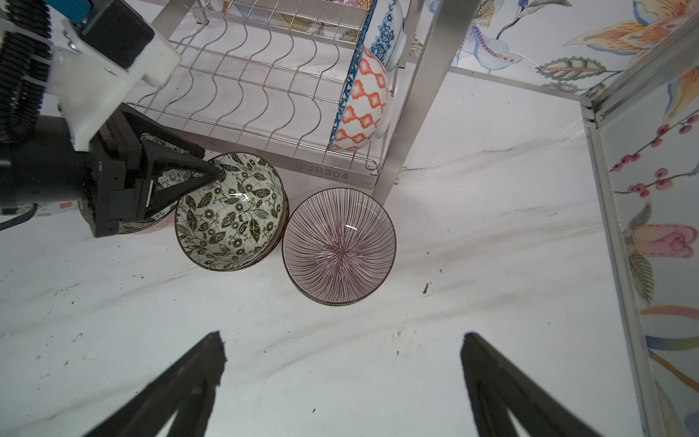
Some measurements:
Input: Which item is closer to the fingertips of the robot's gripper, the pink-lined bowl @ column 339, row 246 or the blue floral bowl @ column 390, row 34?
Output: the pink-lined bowl
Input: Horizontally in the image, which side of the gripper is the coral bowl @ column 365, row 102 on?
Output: right
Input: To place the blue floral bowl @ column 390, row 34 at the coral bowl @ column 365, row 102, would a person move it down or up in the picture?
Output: down
